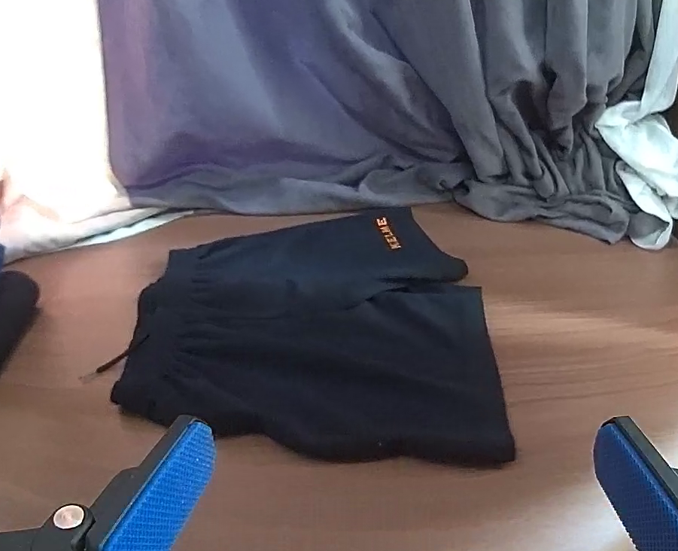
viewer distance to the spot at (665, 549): 6 cm
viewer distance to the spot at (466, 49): 43 cm
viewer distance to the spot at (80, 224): 62 cm
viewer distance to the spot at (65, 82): 53 cm
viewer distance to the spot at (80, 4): 48 cm
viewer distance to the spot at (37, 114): 53 cm
